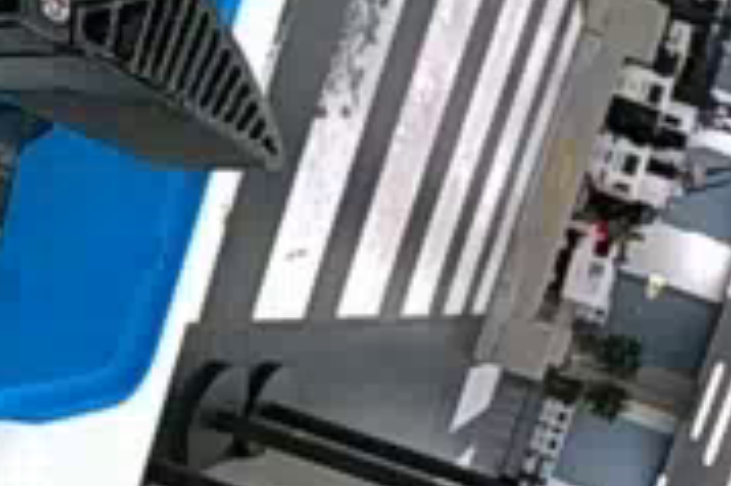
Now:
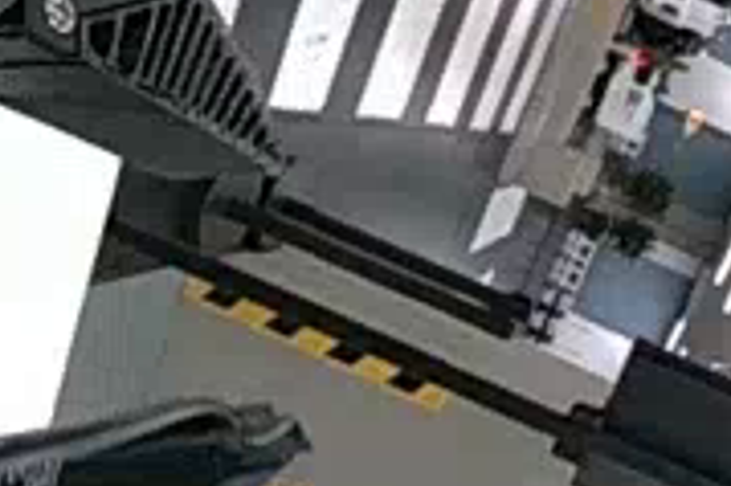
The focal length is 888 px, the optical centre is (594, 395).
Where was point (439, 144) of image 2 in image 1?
[415, 334]
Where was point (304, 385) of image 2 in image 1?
out of view
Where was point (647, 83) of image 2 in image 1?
[607, 255]
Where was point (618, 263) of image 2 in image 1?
[596, 425]
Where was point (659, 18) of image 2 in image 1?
[612, 195]
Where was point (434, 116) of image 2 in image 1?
[410, 308]
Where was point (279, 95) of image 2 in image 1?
[262, 309]
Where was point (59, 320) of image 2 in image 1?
out of view
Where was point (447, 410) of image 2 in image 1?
out of view
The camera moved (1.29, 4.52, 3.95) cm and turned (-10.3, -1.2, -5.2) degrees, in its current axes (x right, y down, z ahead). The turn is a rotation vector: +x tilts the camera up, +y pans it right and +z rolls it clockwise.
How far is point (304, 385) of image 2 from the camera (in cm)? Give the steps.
In image 1: out of view, so can't triangulate
Depth ≈ 238.3 cm
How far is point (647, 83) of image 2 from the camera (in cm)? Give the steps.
In image 1: (607, 255)
Lens distortion: small
With the camera's turn undone = (607, 255) rotated by (10.3, 1.2, 5.2) degrees = (647, 88)
Shift in y = 88 - 83 = 5 px, too small to triangulate
Depth ≈ 788.5 cm
